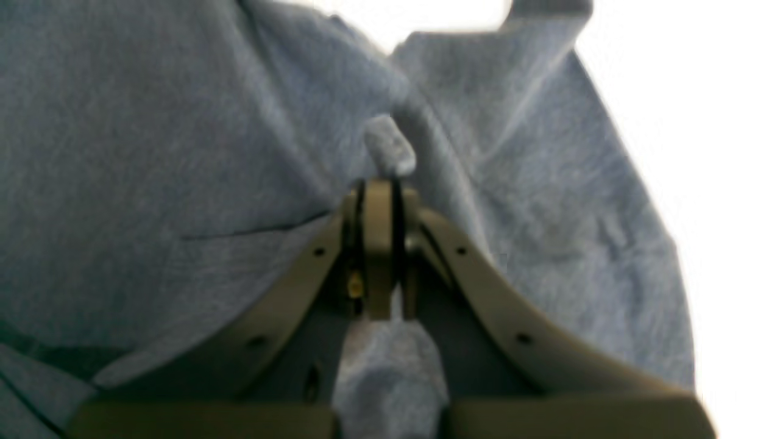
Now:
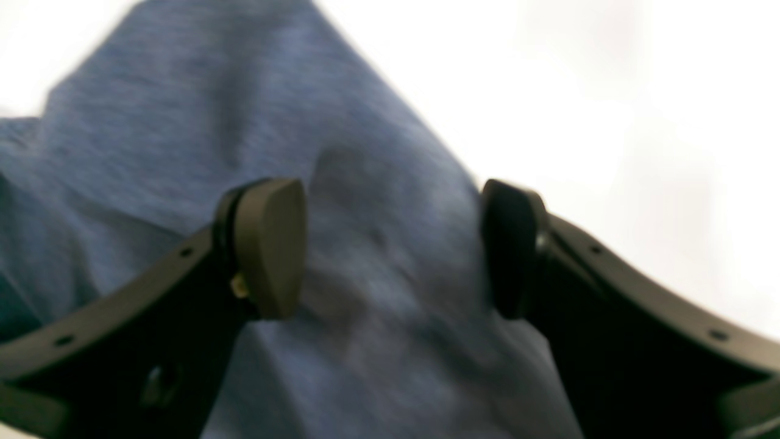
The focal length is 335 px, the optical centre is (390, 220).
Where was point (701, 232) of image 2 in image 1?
[722, 270]
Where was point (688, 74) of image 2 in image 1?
[735, 193]
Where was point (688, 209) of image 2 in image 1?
[720, 258]
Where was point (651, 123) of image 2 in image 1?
[715, 211]
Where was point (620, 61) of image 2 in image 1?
[710, 174]
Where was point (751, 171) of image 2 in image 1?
[749, 249]
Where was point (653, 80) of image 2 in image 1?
[721, 190]
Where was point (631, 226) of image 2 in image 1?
[694, 258]
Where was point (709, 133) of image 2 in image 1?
[737, 225]
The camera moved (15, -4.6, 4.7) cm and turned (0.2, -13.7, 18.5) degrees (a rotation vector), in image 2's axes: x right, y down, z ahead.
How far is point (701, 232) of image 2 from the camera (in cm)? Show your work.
Same point in image 1: (722, 270)
Lens distortion: small
Corrected for the turn = (722, 270) rotated by (-0.2, 13.7, -18.5) degrees = (933, 127)
Disparity in x = 933 - 701 = 232 px
Pixels from centre = 933 - 390 = 543 px
Depth = (focal length * move right - pixels from centre * move ahead) / disparity = (335 * 15 - 543 * 4.7) / 232 = (5025 - 2552.1) / 232 = 2472.9 / 232 = 10.7 cm
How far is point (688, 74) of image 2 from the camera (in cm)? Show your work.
Same point in image 1: (735, 193)
Lens distortion: small
Corrected for the turn = (735, 193) rotated by (-0.2, 13.7, -18.5) degrees = (916, 22)
Disparity in x = 916 - 688 = 228 px
Pixels from centre = 916 - 390 = 526 px
Depth = (focal length * move right - pixels from centre * move ahead) / disparity = (335 * 15 - 526 * 4.7) / 228 = (5025 - 2472.2) / 228 = 2552.8 / 228 = 11.2 cm
